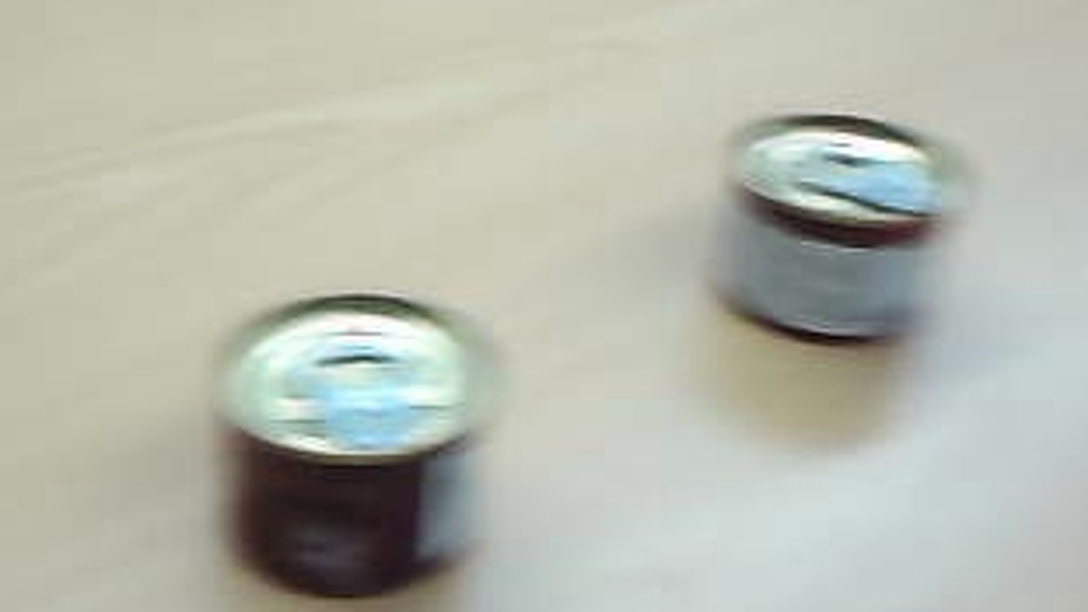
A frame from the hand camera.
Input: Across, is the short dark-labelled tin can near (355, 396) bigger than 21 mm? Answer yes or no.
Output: yes
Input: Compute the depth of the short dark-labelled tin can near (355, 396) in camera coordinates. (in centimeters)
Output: 31.4 cm
